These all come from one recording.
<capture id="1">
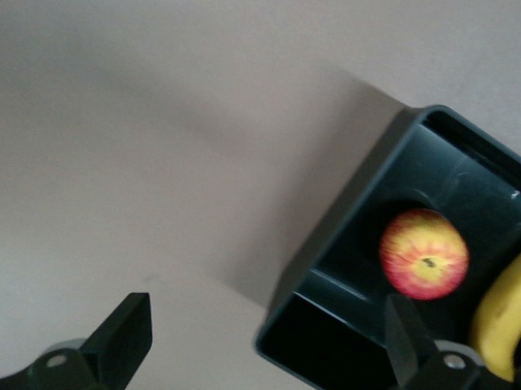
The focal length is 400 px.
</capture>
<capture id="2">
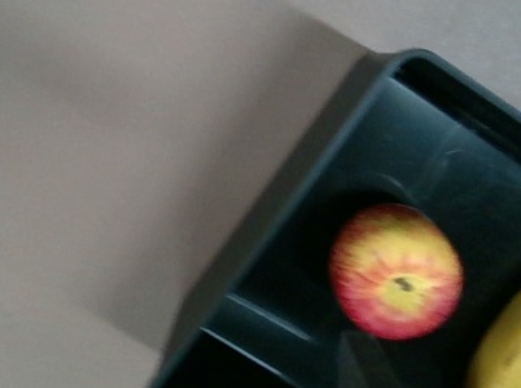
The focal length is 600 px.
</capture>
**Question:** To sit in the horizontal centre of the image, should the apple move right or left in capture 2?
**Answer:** left

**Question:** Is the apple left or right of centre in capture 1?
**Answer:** right

